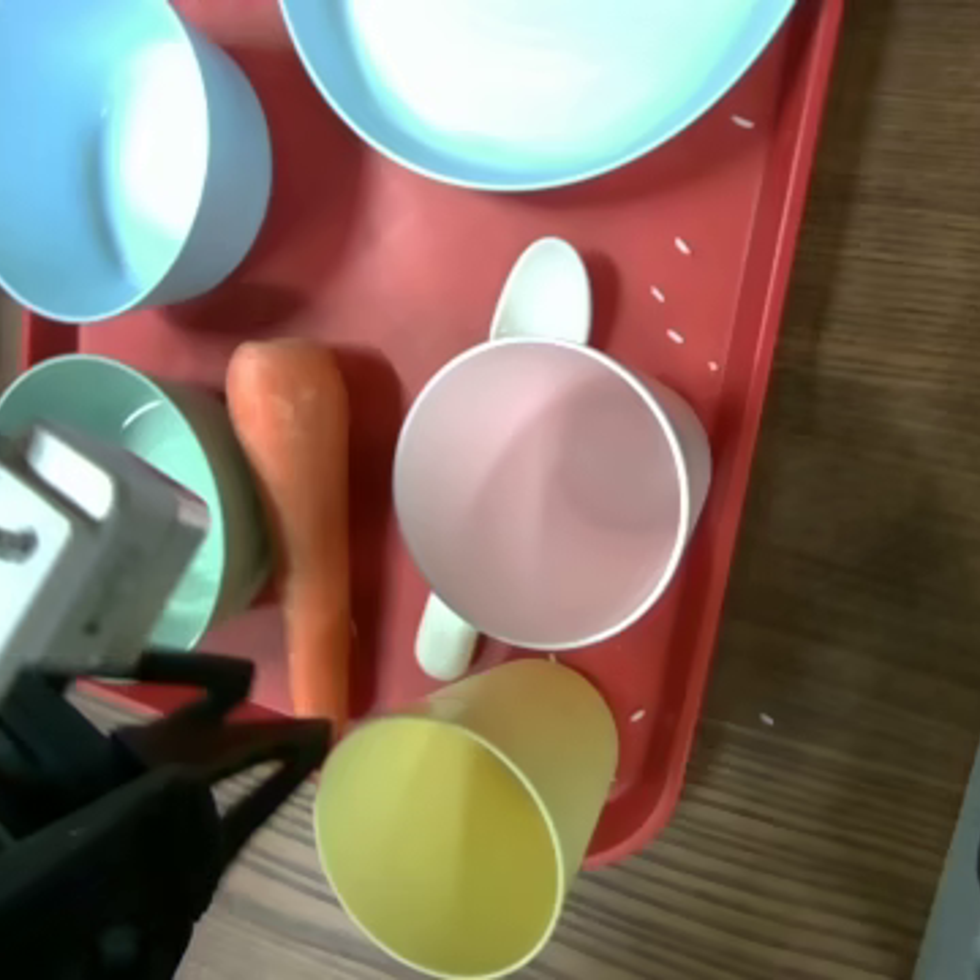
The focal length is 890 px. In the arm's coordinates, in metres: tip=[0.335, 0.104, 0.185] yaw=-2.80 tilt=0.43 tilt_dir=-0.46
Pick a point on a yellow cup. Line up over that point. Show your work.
Yellow cup: pixel (464, 779)
Where the gripper would land: (782, 530)
Error right in the picture ~ -0.101 m
Error up in the picture ~ -0.089 m
Picture right, in the arm's axes = (cos(yaw), sin(yaw)) = (cos(-2.80), sin(-2.80)) = (-0.942, -0.335)
Picture up, in the arm's axes = (-sin(yaw), cos(yaw)) = (0.335, -0.942)
Move = error right * picture right + error up * picture up = -0.101 * (-0.942, -0.335) + (-0.089) * (0.335, -0.942) = (0.065, 0.118) m
New position = tip + move = (0.335, 0.104) + (0.065, 0.118) = (0.400, 0.222) m
Length of the move = sqrt(0.065**2 + 0.118**2) = 0.135 m
Lined up before moving (within 0.02 m)? 0.135 >= 0.02, so no
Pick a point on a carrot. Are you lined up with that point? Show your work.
Carrot: pixel (281, 385)
Where the gripper would land: (782, 530)
Error right in the picture ~ -0.157 m
Error up in the picture ~ 0.044 m
Picture right, in the arm's axes = (cos(yaw), sin(yaw)) = (cos(-2.80), sin(-2.80)) = (-0.942, -0.335)
Picture up, in the arm's axes = (-sin(yaw), cos(yaw)) = (0.335, -0.942)
Move = error right * picture right + error up * picture up = -0.157 * (-0.942, -0.335) + 0.044 * (0.335, -0.942) = (0.163, 0.011) m
New position = tip + move = (0.335, 0.104) + (0.163, 0.011) = (0.498, 0.115) m
Length of the move = sqrt(0.163**2 + 0.011**2) = 0.163 m
Lined up (within 0.02 m)? 0.163 >= 0.02, so no
